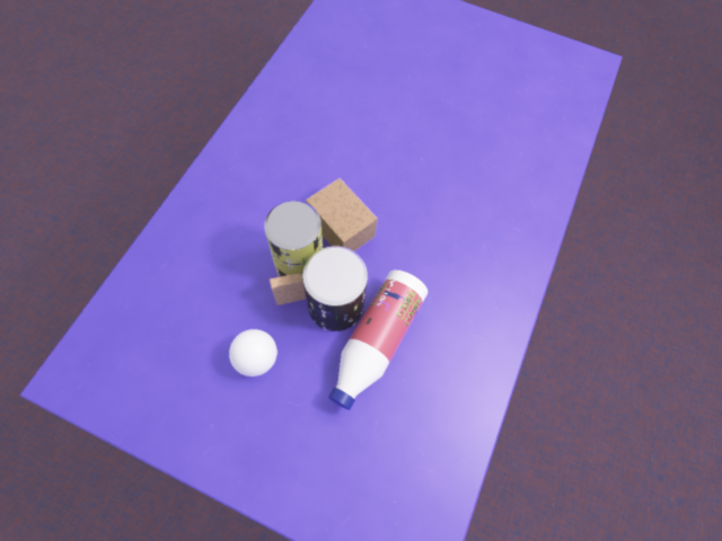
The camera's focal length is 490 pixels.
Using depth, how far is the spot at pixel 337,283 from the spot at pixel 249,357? approx. 0.137 m
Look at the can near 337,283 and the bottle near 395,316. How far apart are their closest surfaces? approx. 0.006 m
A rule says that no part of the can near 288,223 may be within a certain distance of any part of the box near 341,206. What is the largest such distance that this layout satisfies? approx. 0.020 m
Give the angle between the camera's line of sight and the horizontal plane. approx. 66°
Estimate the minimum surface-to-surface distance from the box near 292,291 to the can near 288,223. approx. 0.006 m
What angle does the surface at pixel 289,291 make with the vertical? approx. 0°
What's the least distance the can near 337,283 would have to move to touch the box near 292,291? approx. 0.004 m
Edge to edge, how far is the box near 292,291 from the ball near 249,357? approx. 0.047 m
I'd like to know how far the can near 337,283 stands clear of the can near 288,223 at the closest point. approx. 0.007 m
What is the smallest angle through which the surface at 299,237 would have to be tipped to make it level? approx. 2°
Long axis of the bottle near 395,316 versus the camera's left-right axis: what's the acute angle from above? approx. 60°
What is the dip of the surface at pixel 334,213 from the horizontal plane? approx. 0°
